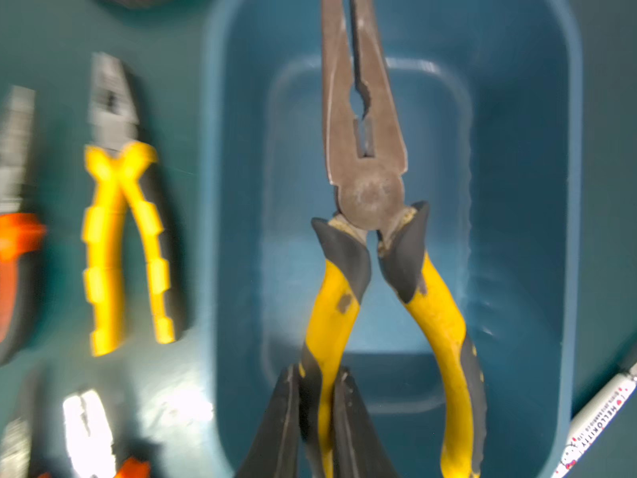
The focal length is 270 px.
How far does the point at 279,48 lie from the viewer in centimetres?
15.7

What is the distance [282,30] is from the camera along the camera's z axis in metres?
0.149

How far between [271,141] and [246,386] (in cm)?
14.5

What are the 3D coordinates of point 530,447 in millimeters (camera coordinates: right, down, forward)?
(99, 91, 131)

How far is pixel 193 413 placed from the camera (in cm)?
18.2

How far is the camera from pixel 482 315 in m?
0.169

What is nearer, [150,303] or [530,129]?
[530,129]

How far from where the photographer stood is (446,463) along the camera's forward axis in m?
0.093

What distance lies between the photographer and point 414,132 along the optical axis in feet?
0.599

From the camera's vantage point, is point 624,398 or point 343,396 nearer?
point 343,396

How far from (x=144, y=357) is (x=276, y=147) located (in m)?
0.161

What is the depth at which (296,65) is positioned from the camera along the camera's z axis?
17.1 cm

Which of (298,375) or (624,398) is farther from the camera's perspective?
(624,398)

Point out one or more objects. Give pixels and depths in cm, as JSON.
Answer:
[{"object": "storage box", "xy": [531, 186], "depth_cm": 14.3}]

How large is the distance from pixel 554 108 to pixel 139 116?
24.2 cm

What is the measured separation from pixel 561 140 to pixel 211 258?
17.2 centimetres

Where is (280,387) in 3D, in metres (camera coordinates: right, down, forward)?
(-0.012, 0.042, 0.082)

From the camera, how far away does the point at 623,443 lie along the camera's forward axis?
0.663 feet
